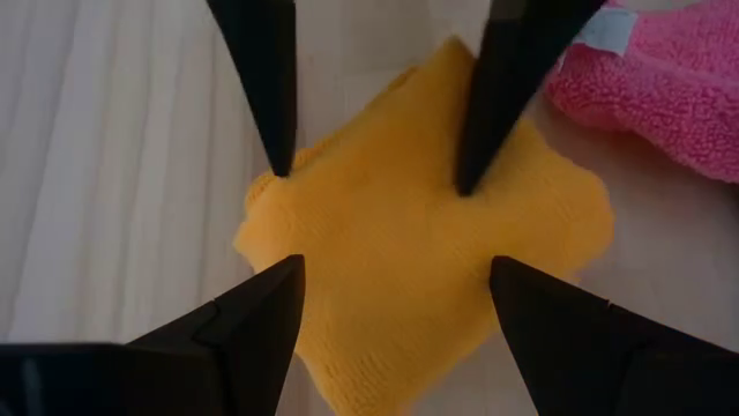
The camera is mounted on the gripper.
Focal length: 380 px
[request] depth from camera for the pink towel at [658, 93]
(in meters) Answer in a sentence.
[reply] It's 0.128 metres away.
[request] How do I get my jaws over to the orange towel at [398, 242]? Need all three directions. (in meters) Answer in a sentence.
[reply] Shift 0.002 metres left, 0.008 metres up and 0.008 metres forward.
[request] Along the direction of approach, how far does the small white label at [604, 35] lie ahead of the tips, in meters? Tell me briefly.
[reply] Close to 0.056 metres.
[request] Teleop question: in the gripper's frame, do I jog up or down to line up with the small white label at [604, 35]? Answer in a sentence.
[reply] In the tool frame, pointing straight at the small white label at [604, 35] requires the gripper to move up.
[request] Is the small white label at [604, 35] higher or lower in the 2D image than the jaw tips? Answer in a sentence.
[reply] In the 2D image, the small white label at [604, 35] appears higher than the jaw tips.
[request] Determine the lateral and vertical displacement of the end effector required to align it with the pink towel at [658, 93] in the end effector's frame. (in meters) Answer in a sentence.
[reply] Aligning the claw with the pink towel at [658, 93] in the end effector's frame takes 0.089 metres right and 0.050 metres up.
